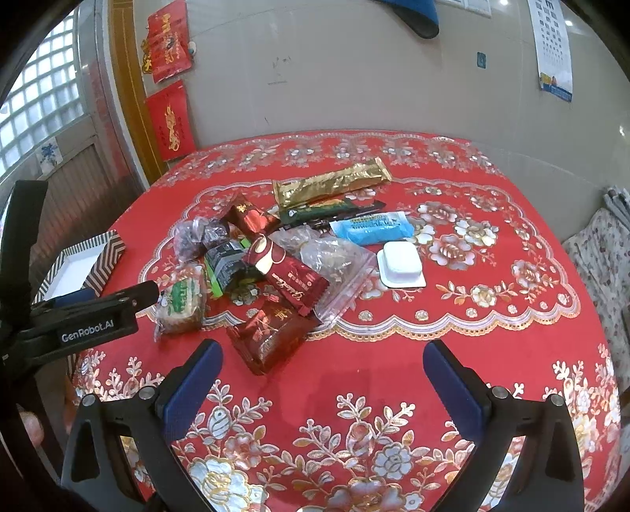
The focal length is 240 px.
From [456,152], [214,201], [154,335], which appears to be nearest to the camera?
[154,335]

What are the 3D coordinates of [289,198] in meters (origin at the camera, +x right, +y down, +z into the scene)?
(-0.042, -0.096, 0.311)

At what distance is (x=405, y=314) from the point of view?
19.7 cm

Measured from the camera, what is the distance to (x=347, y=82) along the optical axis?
1.598 feet

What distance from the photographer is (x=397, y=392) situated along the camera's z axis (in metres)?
0.153

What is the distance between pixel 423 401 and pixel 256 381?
12.5cm

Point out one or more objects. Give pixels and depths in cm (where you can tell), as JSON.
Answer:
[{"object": "gold bar", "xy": [334, 182], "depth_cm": 32.0}, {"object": "dark red packet", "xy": [272, 334], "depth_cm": 15.8}, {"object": "white sealed cup", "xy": [402, 263], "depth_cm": 21.6}, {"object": "cushioned seat", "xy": [602, 252]}]

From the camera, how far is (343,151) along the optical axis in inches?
17.95

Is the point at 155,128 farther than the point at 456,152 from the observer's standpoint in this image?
Yes

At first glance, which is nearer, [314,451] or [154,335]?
[314,451]

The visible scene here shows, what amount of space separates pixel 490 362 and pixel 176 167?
29.47 inches

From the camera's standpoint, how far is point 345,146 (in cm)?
48.2

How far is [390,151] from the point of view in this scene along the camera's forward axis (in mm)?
451

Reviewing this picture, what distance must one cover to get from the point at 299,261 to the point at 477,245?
0.211 meters

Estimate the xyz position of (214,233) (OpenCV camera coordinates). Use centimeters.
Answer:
(-12.0, -4.2, 25.1)

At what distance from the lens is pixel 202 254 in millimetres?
268

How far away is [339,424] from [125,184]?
2.853ft

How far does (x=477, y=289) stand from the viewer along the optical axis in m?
0.205
